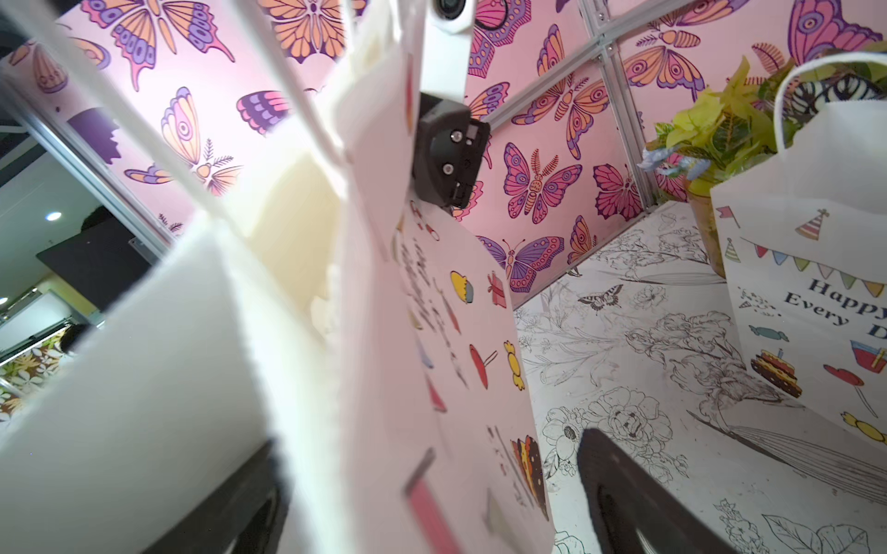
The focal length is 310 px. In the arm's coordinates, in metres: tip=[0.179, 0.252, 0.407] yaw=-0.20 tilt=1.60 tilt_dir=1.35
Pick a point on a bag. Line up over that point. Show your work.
Bag: pixel (802, 210)
Going straight down, the gripper lands at: (437, 449)
Offset right in the picture ≈ 0.259 m
Offset up in the picture ≈ 0.180 m
Picture right, in the arm's axes = (cos(yaw), sin(yaw)) = (cos(-0.20), sin(-0.20)) = (0.980, -0.199)
Picture up, in the arm's axes = (-sin(yaw), cos(yaw)) = (0.199, 0.980)
Move = offset right · picture right + offset up · picture up = 0.259 · (0.980, -0.199) + 0.180 · (0.199, 0.980) = (0.290, 0.125) m
New position = tip + move = (0.179, 0.252) + (0.290, 0.125) = (0.469, 0.377) m
Length of the move = √(0.290² + 0.125²) = 0.316 m
Already lined up (within 0.02 m)? 0.316 ≥ 0.02, so no
